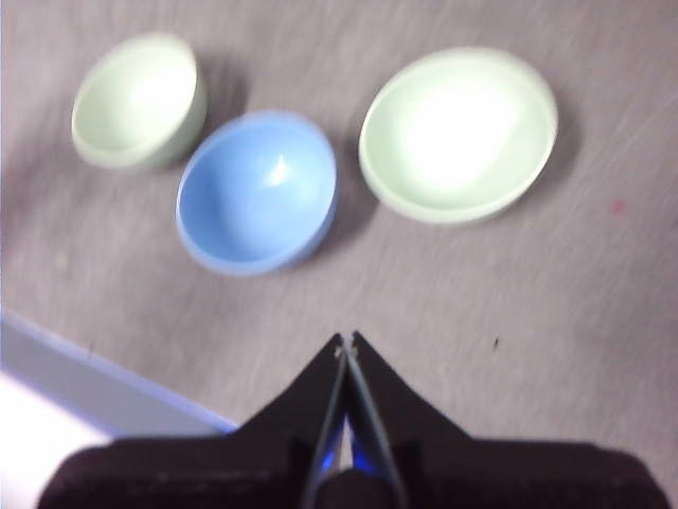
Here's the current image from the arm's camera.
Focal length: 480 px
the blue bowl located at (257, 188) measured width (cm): 13.4
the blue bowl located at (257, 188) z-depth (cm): 43.6
